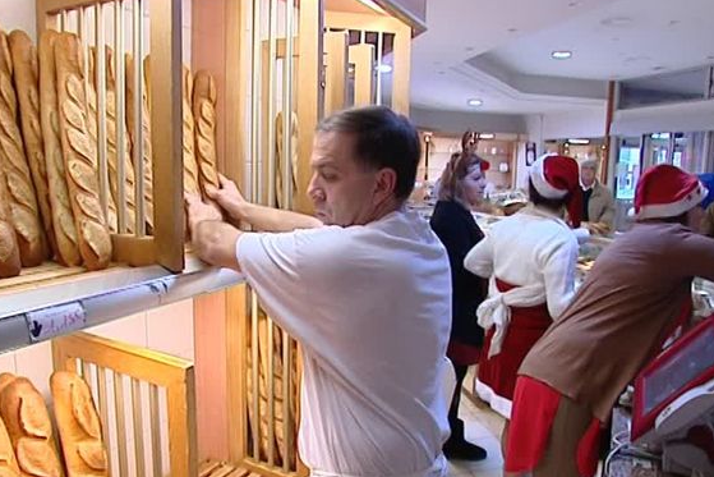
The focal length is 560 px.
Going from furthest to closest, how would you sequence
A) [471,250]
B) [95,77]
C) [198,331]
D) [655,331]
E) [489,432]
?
1. [489,432]
2. [471,250]
3. [198,331]
4. [655,331]
5. [95,77]

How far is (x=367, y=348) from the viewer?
886 mm

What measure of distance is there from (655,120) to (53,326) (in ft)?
2.43

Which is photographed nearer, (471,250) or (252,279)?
(252,279)

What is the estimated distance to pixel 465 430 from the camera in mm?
2813

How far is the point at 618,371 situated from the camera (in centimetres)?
132

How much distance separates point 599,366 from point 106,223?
114 centimetres

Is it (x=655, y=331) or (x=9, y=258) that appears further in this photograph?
(x=655, y=331)

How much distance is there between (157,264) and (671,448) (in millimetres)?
1030

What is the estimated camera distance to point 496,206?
2.12m

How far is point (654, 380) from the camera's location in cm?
113

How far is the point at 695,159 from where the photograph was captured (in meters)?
0.64

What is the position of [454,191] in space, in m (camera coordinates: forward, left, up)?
(2.20, -0.38, 0.18)

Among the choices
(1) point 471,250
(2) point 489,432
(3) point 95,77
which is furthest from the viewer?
(2) point 489,432

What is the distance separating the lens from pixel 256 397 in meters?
1.52

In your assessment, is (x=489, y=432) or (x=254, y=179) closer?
(x=254, y=179)

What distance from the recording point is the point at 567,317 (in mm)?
1460

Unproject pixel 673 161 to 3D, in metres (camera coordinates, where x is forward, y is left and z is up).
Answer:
(0.62, -0.35, 0.08)

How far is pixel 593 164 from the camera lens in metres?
0.71

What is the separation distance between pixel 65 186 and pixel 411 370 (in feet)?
2.13

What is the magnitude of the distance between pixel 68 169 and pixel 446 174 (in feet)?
4.76

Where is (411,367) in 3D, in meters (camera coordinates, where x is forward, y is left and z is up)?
(0.92, -0.09, -0.21)

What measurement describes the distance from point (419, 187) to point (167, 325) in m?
0.86
